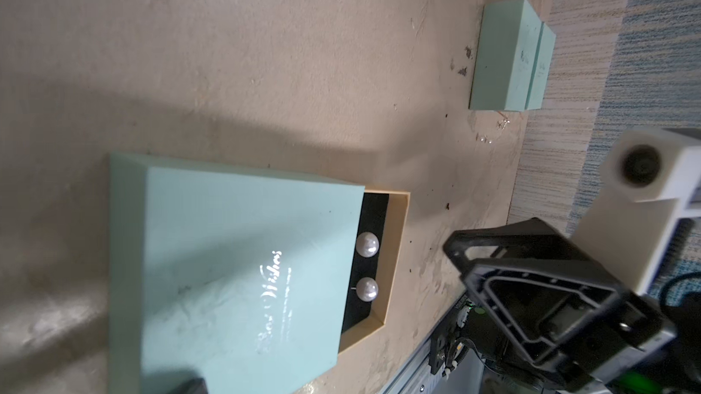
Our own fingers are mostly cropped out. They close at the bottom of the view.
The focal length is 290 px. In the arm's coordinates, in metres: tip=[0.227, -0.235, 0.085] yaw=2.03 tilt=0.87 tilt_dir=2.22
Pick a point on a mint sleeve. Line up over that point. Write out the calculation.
Mint sleeve: pixel (232, 288)
Spot straight below the gripper: (283, 341)
Offset right in the image ≈ -0.018 m
Offset up in the image ≈ 0.031 m
Image right, in the arm's axes = (cos(yaw), sin(yaw)) = (cos(2.03), sin(2.03)) = (-0.443, 0.896)
Image up, in the arm's axes = (-sin(yaw), cos(yaw)) = (-0.896, -0.443)
Move = offset right × image right + offset up × image up = -0.018 × (-0.443, 0.896) + 0.031 × (-0.896, -0.443) = (-0.020, -0.030) m
New position = tip + move = (0.227, -0.235) + (-0.020, -0.030) = (0.207, -0.265) m
Length of the move = √((-0.020)² + (-0.030)²) = 0.036 m
Lined up already (within 0.02 m)? 0.036 ≥ 0.02, so no
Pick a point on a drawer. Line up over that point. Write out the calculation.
Drawer: pixel (395, 251)
Spot straight below the gripper: (283, 341)
Offset right in the image ≈ 0.103 m
Offset up in the image ≈ 0.000 m
Image right, in the arm's axes = (cos(yaw), sin(yaw)) = (cos(2.03), sin(2.03)) = (-0.443, 0.896)
Image up, in the arm's axes = (-sin(yaw), cos(yaw)) = (-0.896, -0.443)
Move = offset right × image right + offset up × image up = 0.103 × (-0.443, 0.896) + 0.000 × (-0.896, -0.443) = (-0.046, 0.092) m
New position = tip + move = (0.227, -0.235) + (-0.046, 0.092) = (0.181, -0.143) m
Length of the move = √((-0.046)² + 0.092²) = 0.103 m
Lined up already (within 0.02 m)? 0.103 ≥ 0.02, so no
